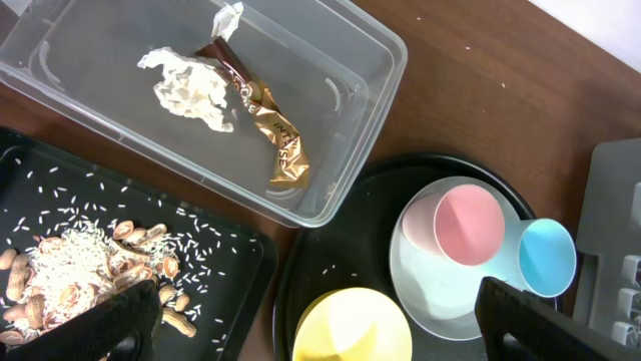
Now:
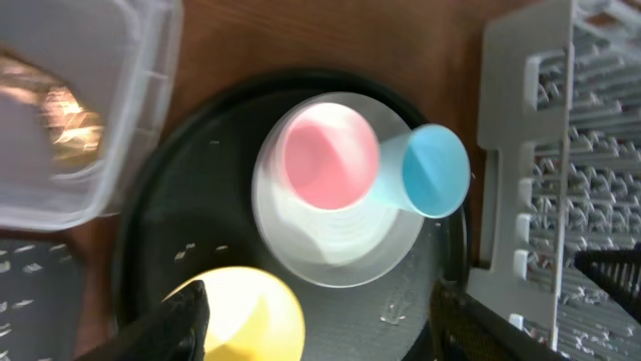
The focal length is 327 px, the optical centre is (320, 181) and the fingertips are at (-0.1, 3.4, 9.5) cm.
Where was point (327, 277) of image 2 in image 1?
[430, 324]
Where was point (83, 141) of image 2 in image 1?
[293, 172]
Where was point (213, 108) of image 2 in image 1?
[376, 168]
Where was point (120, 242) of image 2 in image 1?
[294, 250]
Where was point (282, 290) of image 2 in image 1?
[400, 316]
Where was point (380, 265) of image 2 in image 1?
[473, 329]
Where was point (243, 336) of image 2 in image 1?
[354, 351]
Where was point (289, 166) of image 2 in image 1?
[437, 220]
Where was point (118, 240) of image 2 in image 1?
[293, 248]
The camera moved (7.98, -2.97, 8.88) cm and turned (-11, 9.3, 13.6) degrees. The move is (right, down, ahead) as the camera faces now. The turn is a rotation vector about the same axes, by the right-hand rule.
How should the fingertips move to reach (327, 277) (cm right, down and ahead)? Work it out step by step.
Same point in image 1: (430, 324)
Lens distortion: small
Without the rotation = (430, 324) rotated by (11, -9.3, -13.6) degrees = (390, 230)
Disparity in x = 390 − 327 = 63 px
Pixels from centre = 390 − 320 = 70 px
Depth = (focal length × move right − pixels from centre × move ahead) ÷ disparity = (327 × 7.98 − 70 × 8.88) ÷ 63 = (2609.46 − 621.6) ÷ 63 = 1987.86 ÷ 63 = 31.6 cm
Right of the camera = (x − centre x) × depth ÷ focal length = (327 − 320) × 31.6 ÷ 327 = 0.7 cm
Down from the camera = (y − centre y) × depth ÷ focal length = (277 − 181) × 31.6 ÷ 327 = 9.3 cm
From the fingertips = (right, down, depth) − fingertips = (0.7, 9.3, 31.6) − (-0.1, 3.4, 9.5) = (0.8, 5.9, 22.1) cm
If I closed now, would that point be between the fingertips? no
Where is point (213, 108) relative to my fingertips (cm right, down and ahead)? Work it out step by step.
Same point in image 1: (376, 168)
Lens distortion: small
Without the rotation = (376, 168) rotated by (11, -9.3, -13.6) degrees = (311, 98)
Disparity in x = 311 − 213 = 98 px
Pixels from centre = 311 − 320 = -9 px
Depth = (focal length × move right − pixels from centre × move ahead) ÷ disparity = (327 × 7.98 − (-9) × 8.88) ÷ 98 = (2609.46 − (-79.92)) ÷ 98 = 2689.38 ÷ 98 = 27.4 cm
Right of the camera = (x − centre x) × depth ÷ focal length = (213 − 320) × 27.4 ÷ 327 = -9.0 cm
Down from the camera = (y − centre y) × depth ÷ focal length = (108 − 181) × 27.4 ÷ 327 = -6.1 cm
From the fingertips = (right, down, depth) − fingertips = (-9.0, -6.1, 27.4) − (-0.1, 3.4, 9.5) = (-8.9, -9.5, 17.9) cm
If I closed now, would that point be between the fingertips? no
